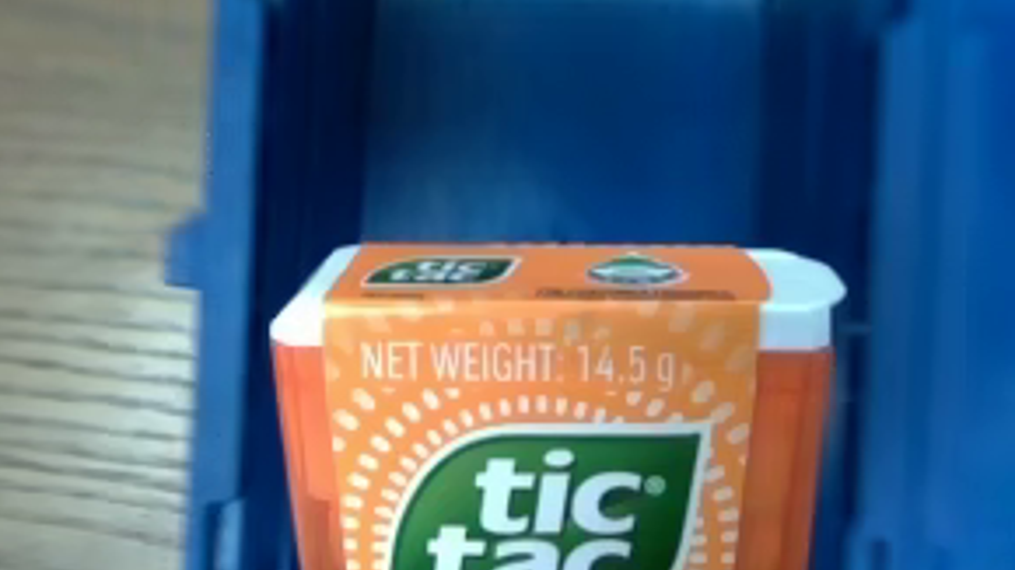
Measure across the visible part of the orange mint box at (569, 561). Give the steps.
Real size ≈ 3.4 cm
Opposite edges: (302, 561), (803, 561)
Size in pixels = 803 - 302 = 501 px
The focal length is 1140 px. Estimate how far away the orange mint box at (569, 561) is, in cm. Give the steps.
Distance = focal length * real size / size in pixels = 1140 * 3.4 / 501 = 7.7 cm
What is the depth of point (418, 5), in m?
0.234
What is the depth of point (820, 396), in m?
0.076
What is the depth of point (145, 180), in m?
0.238
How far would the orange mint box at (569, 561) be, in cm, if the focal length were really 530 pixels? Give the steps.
Distance = focal length * real size / size in pixels = 530 * 3.4 / 501 = 3.6 cm
